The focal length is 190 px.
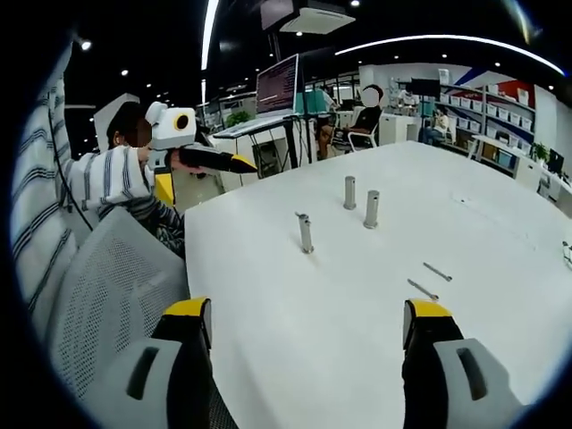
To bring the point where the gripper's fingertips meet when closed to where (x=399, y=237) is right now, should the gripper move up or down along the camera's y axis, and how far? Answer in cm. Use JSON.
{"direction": "up", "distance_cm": 3.0}

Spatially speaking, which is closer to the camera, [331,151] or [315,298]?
[315,298]

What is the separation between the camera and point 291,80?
547mm

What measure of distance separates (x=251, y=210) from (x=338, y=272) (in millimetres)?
251

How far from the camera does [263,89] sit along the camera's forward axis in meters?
0.716

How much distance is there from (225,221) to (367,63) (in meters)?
6.613

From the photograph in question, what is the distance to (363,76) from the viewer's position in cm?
453.8

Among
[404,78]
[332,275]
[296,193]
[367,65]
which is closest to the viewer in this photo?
[332,275]

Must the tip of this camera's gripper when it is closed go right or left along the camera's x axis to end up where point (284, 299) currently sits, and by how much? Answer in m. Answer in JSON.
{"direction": "left", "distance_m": 0.021}

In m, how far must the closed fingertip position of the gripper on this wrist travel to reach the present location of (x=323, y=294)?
0.104

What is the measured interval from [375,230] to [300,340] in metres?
0.219

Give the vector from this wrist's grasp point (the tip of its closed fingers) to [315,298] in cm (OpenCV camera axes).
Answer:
(1.7, 3.7, 9.1)

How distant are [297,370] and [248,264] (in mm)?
173

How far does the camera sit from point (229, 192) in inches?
20.78

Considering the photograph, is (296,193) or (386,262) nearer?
(386,262)

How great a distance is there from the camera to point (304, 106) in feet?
5.346

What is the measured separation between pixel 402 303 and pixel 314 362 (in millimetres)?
123

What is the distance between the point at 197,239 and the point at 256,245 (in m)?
0.141

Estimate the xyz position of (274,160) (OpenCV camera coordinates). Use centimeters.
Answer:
(-31.4, -78.3, 247.1)

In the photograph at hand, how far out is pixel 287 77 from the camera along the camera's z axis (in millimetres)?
561

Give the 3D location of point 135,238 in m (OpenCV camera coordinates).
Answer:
(-0.260, 0.032, 0.219)

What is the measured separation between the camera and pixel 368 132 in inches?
76.62

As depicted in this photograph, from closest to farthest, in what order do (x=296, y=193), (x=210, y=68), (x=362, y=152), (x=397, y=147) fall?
1. (x=296, y=193)
2. (x=362, y=152)
3. (x=397, y=147)
4. (x=210, y=68)

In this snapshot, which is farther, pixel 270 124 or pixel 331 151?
pixel 331 151

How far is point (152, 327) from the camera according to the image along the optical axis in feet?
0.516

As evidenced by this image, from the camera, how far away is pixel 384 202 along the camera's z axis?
380mm

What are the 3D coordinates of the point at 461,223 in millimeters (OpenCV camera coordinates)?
(330, 11, 278)
